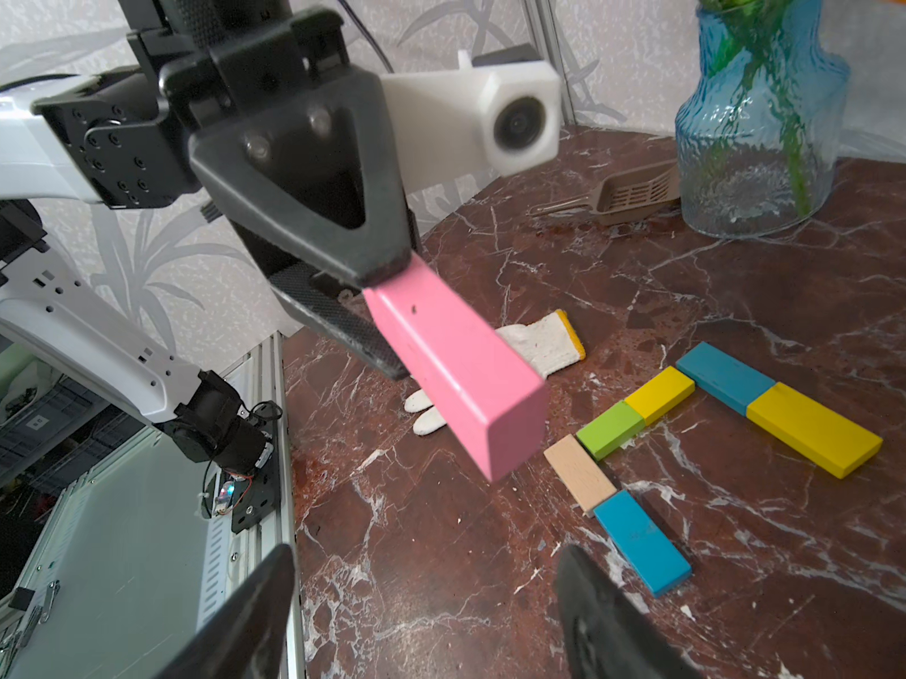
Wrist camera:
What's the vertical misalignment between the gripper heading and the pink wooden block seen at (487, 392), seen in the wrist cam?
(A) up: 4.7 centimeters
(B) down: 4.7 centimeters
A
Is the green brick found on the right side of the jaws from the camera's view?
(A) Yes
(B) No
A
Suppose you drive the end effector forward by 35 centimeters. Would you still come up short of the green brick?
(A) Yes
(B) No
B
